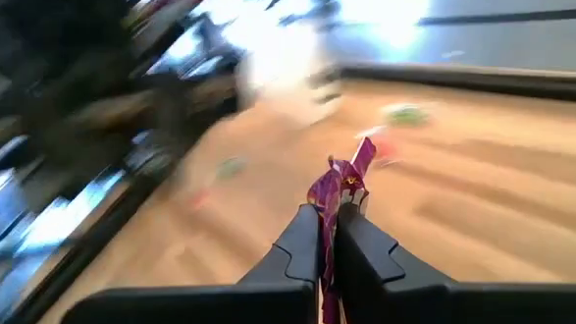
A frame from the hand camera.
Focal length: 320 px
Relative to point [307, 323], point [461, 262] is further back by twenty-five centimetres.
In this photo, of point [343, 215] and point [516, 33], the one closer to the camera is point [343, 215].
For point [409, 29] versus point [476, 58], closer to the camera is point [476, 58].
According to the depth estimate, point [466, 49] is one hundred sixty-seven centimetres from the camera.
